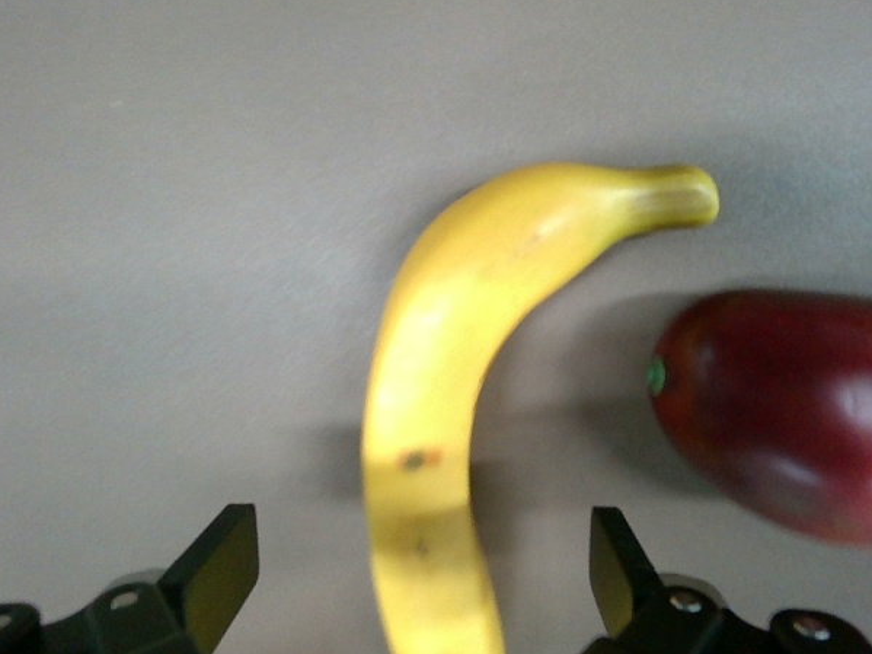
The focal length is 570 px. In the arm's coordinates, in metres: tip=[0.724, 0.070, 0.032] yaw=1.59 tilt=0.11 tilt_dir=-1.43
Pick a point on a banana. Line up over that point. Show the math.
Banana: pixel (530, 229)
Going straight down, the gripper lands at: (423, 537)
Error right in the image ≈ 0.032 m
Error up in the image ≈ 0.087 m
Image right, in the arm's axes = (cos(yaw), sin(yaw)) = (cos(1.59), sin(1.59)) = (-0.019, 1.000)
Image up, in the arm's axes = (-sin(yaw), cos(yaw)) = (-1.000, -0.019)
Move = error right × image right + error up × image up = 0.032 × (-0.019, 1.000) + 0.087 × (-1.000, -0.019) = (-0.088, 0.030) m
Goal = tip + move = (0.724, 0.070) + (-0.088, 0.030) = (0.636, 0.100) m
Length of the move = √((-0.088)² + 0.030²) = 0.093 m
Lined up to begin with (within 0.02 m)? 0.093 ≥ 0.02, so no
